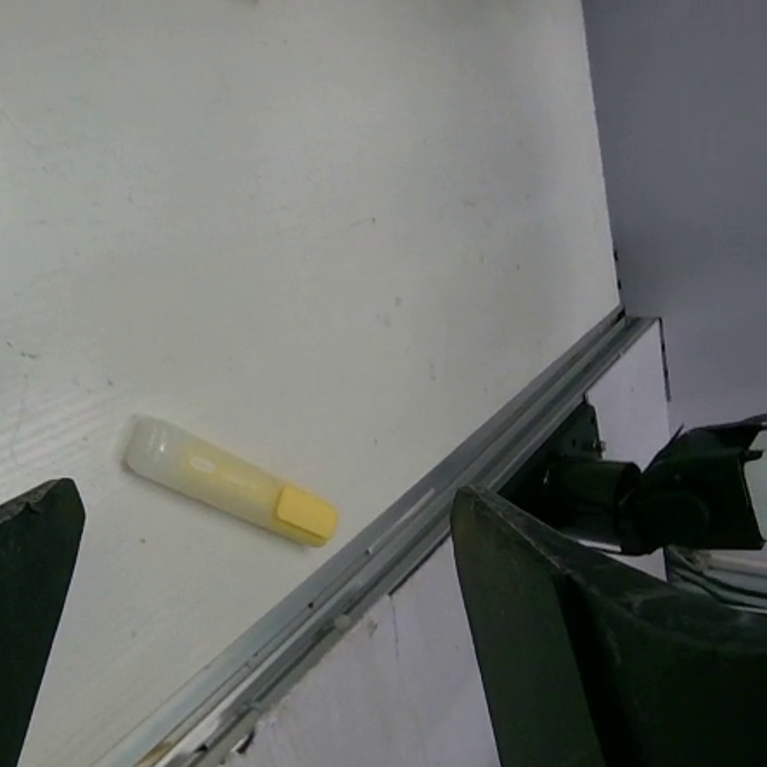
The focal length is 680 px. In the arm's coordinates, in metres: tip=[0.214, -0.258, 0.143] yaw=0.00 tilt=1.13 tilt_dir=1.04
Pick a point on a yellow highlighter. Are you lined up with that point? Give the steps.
Yellow highlighter: pixel (165, 454)
Spot straight below the gripper: (11, 471)
Gap right in the picture ≈ 0.058 m
Gap up in the picture ≈ 0.004 m
Picture right, in the arm's axes = (cos(yaw), sin(yaw)) = (cos(0.00), sin(0.00)) = (1.000, 0.000)
Picture up, in the arm's axes = (-sin(yaw), cos(yaw)) = (0.000, 1.000)
Move = gap right × picture right + gap up × picture up = 0.058 × (1.000, 0.000) + 0.004 × (0.000, 1.000) = (0.058, 0.004) m
Target = tip + move = (0.214, -0.258) + (0.058, 0.004) = (0.272, -0.254) m
Length of the move = √(0.058² + 0.004²) = 0.058 m
Lined up (within 0.02 m)? 0.058 ≥ 0.02, so no
